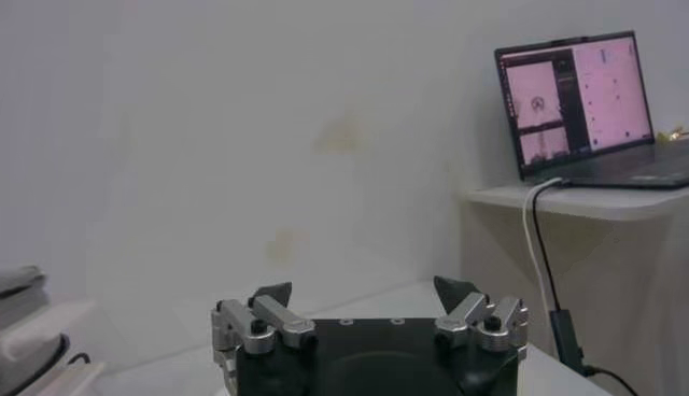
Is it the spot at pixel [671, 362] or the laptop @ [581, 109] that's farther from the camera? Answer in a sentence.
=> Of the pair the spot at pixel [671, 362] and the laptop @ [581, 109], the one farther out is the spot at pixel [671, 362].
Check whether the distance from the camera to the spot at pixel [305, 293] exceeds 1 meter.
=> no
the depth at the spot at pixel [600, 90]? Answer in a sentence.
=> The range from the camera to the spot at pixel [600, 90] is 0.721 meters.
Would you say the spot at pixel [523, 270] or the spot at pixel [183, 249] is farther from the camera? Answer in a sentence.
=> Of the spot at pixel [523, 270] and the spot at pixel [183, 249], the more remote from the camera is the spot at pixel [523, 270].
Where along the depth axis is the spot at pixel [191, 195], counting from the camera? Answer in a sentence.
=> The photo places the spot at pixel [191, 195] at a depth of 0.615 meters.
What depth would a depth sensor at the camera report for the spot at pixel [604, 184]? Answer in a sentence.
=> The spot at pixel [604, 184] sits 0.501 meters from the camera.
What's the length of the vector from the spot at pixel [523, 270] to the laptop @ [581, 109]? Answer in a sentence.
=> The real-world distance between the spot at pixel [523, 270] and the laptop @ [581, 109] is approximately 0.358 meters.
